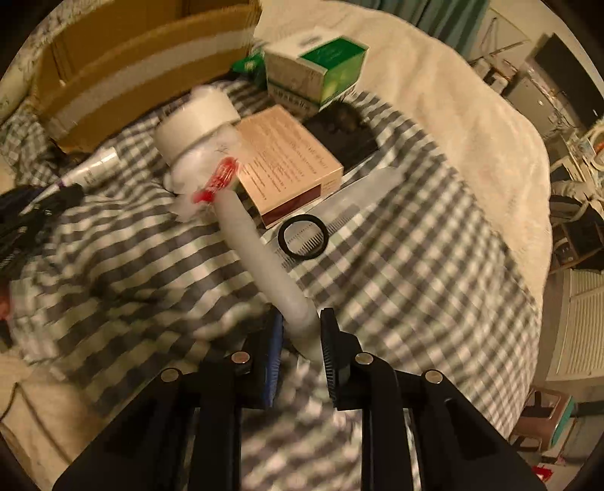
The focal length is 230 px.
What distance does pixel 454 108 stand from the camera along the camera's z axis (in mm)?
252

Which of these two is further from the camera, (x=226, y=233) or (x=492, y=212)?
(x=492, y=212)

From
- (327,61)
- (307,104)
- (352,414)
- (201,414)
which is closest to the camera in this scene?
(201,414)

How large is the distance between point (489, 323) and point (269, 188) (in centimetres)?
23.5

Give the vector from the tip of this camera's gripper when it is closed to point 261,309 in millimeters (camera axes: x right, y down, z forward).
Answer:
(-25, -2, 9)

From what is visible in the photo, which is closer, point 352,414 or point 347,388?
point 347,388

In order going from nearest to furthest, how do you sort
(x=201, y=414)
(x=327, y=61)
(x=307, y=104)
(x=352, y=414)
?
(x=201, y=414), (x=352, y=414), (x=327, y=61), (x=307, y=104)

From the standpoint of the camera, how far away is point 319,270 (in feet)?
0.598

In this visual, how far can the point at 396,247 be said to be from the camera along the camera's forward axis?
173mm

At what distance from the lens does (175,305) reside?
0.124m

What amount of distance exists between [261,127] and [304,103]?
6.5cm

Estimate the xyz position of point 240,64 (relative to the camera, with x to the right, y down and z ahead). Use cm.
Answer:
(-8.1, -25.1, 22.6)

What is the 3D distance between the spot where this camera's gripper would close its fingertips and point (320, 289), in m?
0.050

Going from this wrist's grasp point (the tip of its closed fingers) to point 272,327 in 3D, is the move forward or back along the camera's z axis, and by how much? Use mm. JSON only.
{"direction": "back", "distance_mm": 30}

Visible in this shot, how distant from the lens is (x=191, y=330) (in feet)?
0.386

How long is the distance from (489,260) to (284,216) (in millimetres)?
192

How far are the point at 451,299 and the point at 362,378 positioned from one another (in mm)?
116

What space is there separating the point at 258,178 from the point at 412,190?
0.136 meters

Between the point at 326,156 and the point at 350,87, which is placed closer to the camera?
the point at 326,156

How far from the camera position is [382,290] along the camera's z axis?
6.31 inches

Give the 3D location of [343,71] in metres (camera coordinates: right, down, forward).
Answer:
(0.041, -0.180, 0.175)

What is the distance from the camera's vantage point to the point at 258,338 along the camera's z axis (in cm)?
9.1

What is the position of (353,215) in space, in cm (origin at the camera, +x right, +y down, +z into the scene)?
(4.5, -3.3, 19.6)

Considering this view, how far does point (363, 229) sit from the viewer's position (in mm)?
195

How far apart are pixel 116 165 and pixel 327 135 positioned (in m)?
0.193

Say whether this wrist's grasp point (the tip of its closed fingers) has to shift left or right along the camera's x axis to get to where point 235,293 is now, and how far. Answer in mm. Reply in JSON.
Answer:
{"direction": "left", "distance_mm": 44}

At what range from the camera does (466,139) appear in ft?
0.804
